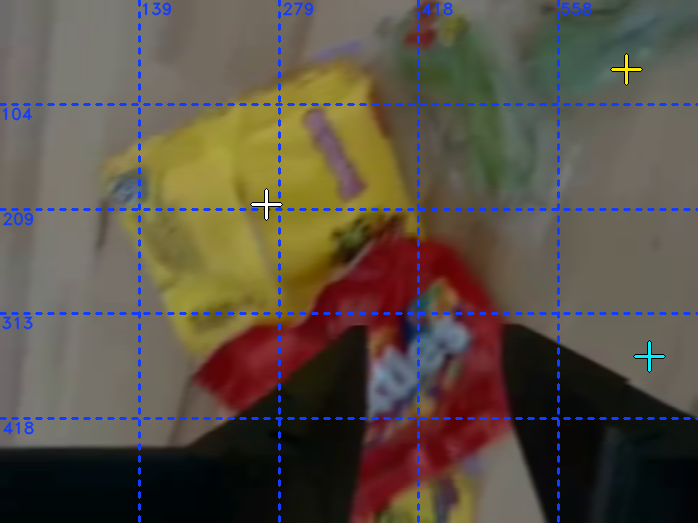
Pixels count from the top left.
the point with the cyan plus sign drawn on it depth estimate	12.6 centimeters
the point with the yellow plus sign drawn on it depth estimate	10.8 centimeters
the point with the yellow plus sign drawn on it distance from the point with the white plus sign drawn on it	9.5 centimeters
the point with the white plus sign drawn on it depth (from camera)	12.5 centimeters
